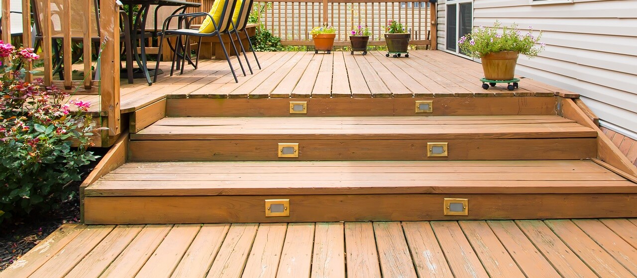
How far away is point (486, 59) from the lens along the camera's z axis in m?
3.75

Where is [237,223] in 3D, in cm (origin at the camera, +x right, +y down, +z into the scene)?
(-38, 39, 266)

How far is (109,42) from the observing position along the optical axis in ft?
9.07

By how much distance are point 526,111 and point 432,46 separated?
554 cm

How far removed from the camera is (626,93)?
3.04 m

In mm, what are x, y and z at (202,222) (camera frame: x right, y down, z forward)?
(-541, 388, 2654)

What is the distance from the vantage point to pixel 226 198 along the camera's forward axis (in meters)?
2.62

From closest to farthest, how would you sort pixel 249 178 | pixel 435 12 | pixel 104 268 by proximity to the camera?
pixel 104 268
pixel 249 178
pixel 435 12

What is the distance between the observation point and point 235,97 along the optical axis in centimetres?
346

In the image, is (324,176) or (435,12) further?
(435,12)

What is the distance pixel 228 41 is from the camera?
689cm

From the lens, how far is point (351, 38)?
8.06 meters

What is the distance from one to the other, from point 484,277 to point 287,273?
0.72 m

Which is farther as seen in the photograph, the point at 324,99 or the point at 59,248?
the point at 324,99

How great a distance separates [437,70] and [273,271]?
11.4 ft

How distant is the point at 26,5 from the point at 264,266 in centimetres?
191

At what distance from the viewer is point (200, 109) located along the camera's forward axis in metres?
3.47

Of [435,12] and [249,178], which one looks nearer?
[249,178]

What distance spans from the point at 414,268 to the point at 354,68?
3.47 metres

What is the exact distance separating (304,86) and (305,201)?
1.39 m

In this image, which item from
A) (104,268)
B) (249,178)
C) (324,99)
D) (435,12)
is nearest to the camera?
(104,268)

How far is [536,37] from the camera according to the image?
442cm

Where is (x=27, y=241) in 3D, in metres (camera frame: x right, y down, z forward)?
(-1.31, 0.47, 2.57)
